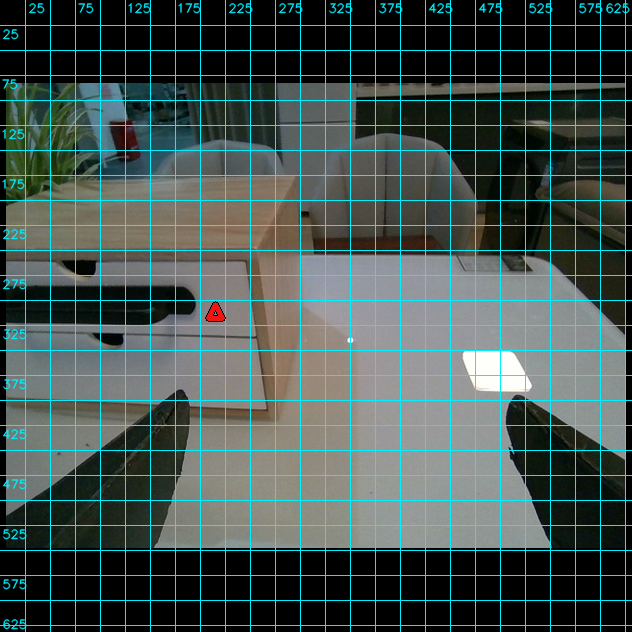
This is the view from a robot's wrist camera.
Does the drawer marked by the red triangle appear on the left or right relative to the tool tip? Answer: left
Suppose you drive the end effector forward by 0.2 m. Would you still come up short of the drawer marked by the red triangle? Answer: yep
